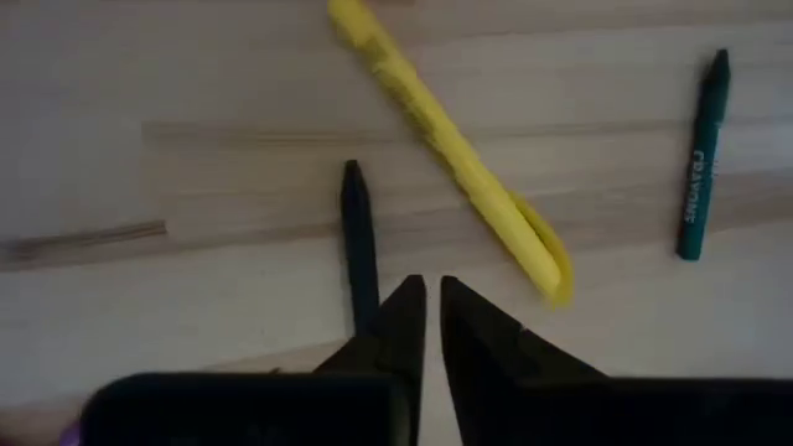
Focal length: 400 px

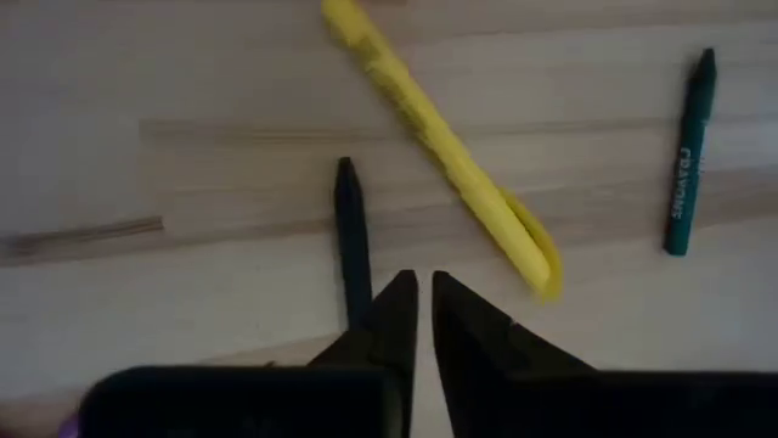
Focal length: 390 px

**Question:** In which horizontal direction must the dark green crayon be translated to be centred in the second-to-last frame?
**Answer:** left

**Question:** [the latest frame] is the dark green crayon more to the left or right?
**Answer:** right

